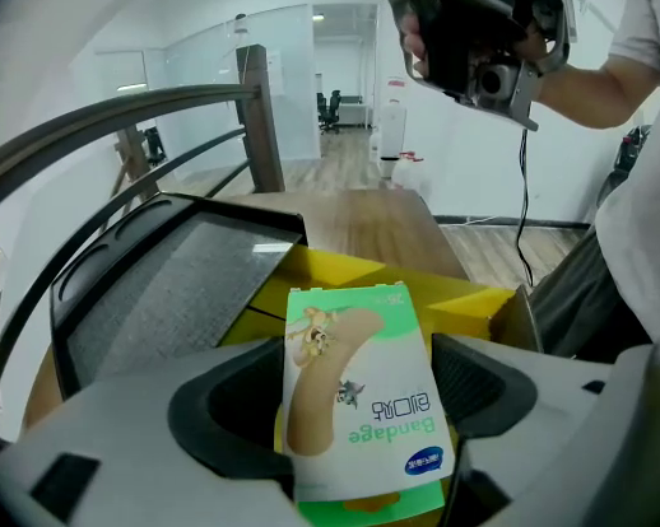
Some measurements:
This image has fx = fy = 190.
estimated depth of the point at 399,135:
2.04m
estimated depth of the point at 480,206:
1.60m
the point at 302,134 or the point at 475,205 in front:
The point at 475,205
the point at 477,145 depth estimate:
1.23m
